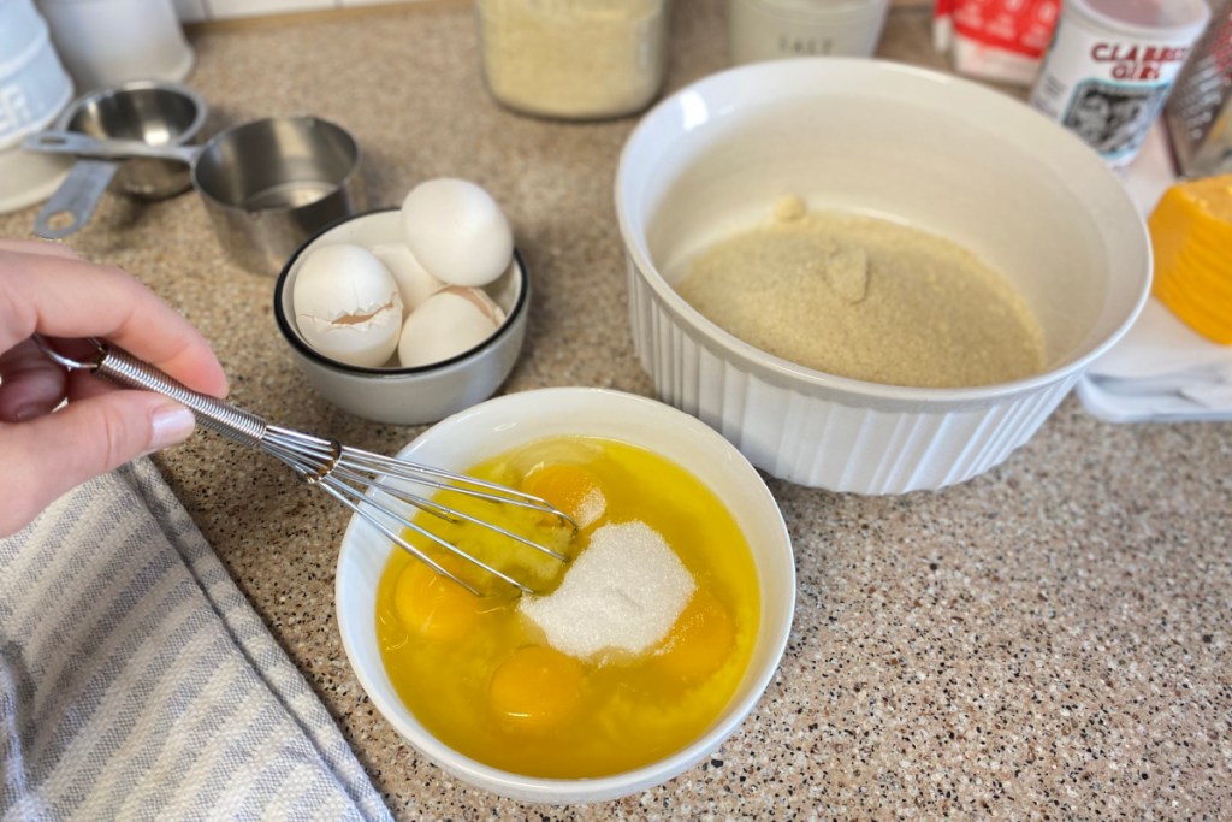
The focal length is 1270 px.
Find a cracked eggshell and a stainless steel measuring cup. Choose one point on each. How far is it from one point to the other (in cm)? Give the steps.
Cracked eggshell: pixel (348, 306), depth ~ 49.4 cm
Stainless steel measuring cup: pixel (254, 178), depth ~ 62.7 cm
Gap in the image plane ~ 10.5 cm
Depth gap = 62.7 - 49.4 = 13.3 cm
Distance = sqrt(gap in the image plane**2 + depth gap**2) = sqrt(10.5**2 + 13.3**2) = 16.9 cm
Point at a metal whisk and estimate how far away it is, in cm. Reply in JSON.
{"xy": [338, 465], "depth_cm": 44.8}
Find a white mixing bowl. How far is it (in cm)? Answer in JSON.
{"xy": [594, 421], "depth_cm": 49.5}
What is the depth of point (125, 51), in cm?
68.3
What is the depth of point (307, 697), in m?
0.449
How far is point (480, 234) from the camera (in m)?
0.514
